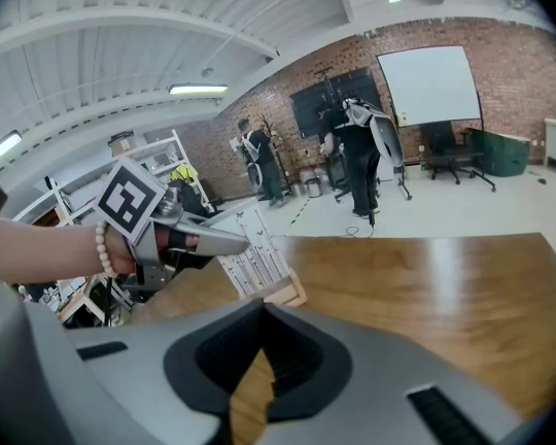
> Give the depth of the card @ (256, 250) relative to the camera. Roughly is fine.
9 inches
> distance camera the spot at pixel (203, 92)
Roughly is fine.
104 inches
> Need to know how much deeper the spot at pixel (346, 148) is than the spot at pixel (298, 299). Roughly is fine.
42 inches
> The spot at pixel (236, 186) — depth? Roughly is fine.
170 inches
